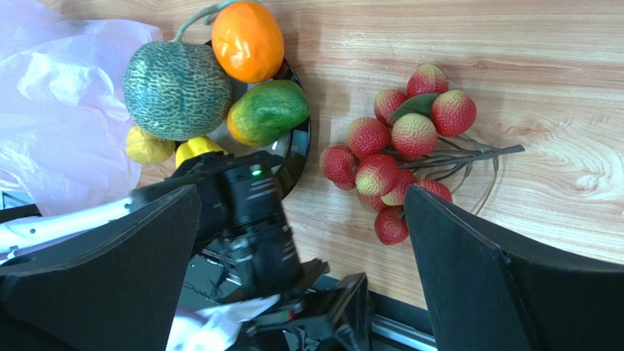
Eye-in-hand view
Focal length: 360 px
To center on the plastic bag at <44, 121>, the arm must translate left.
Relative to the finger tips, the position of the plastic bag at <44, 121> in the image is higher.
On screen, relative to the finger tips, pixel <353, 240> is lower.
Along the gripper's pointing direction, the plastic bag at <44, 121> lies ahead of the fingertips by 9 in.
